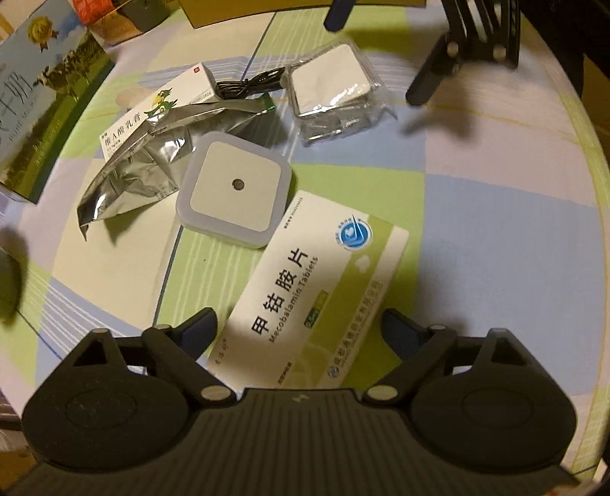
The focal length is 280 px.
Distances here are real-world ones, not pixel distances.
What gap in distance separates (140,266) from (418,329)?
0.644 ft

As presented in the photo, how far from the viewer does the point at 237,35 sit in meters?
0.281

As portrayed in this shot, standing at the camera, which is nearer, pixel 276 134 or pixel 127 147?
pixel 127 147

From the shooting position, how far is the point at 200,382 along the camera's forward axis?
64 millimetres

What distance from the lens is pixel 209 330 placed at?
0.433 feet

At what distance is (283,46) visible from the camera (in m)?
0.255

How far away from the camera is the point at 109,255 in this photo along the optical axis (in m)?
0.207

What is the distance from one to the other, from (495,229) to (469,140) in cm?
7.2

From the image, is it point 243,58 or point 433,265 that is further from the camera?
point 243,58

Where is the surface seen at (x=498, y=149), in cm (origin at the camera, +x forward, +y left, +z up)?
(17.1, -15.2, 7.1)

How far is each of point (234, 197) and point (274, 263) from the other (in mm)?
44

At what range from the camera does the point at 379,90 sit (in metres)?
0.175

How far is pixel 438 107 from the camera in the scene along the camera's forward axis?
7.59 inches

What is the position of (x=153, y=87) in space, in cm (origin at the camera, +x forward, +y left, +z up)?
(27.6, 17.7, 18.8)

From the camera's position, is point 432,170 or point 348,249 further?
point 432,170

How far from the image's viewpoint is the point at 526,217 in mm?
152

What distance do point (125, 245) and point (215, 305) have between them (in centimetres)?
10.2

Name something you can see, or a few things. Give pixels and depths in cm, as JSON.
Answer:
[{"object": "tablet box", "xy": [316, 293], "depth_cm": 14.3}, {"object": "square night light", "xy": [236, 186], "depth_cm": 16.0}]
